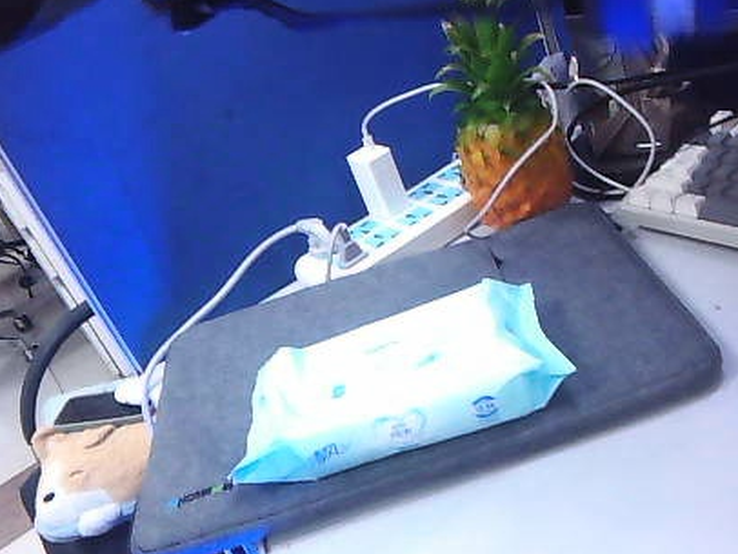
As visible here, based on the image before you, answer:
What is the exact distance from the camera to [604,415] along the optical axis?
1.734ft

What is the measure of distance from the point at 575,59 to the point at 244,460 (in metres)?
0.47

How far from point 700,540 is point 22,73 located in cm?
64.0

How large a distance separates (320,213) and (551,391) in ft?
1.35

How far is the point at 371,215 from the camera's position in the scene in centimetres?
87.8

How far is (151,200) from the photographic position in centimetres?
80.3

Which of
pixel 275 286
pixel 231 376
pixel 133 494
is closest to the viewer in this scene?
pixel 231 376

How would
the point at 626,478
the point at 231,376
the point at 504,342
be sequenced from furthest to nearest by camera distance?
the point at 231,376
the point at 504,342
the point at 626,478

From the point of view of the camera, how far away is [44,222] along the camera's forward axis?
766 mm

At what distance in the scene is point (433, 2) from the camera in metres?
0.87

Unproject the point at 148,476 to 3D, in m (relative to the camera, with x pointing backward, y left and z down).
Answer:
(-0.613, 0.165, 0.149)

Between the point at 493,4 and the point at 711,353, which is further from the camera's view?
the point at 493,4

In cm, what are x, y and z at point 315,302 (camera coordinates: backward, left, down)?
(-75.1, 4.9, 2.3)

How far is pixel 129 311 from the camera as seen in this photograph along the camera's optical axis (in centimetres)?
82.3

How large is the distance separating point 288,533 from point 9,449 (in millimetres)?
2164

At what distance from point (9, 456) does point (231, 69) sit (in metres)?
1.99

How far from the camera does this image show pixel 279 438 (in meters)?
0.54

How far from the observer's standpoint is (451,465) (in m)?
0.54

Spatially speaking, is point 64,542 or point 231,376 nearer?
point 231,376

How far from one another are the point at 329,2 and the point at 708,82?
35.8cm

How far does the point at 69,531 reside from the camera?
1.12 meters

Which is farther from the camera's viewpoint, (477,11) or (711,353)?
(477,11)

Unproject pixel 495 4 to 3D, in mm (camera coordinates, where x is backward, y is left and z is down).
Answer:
(-712, -107, -232)
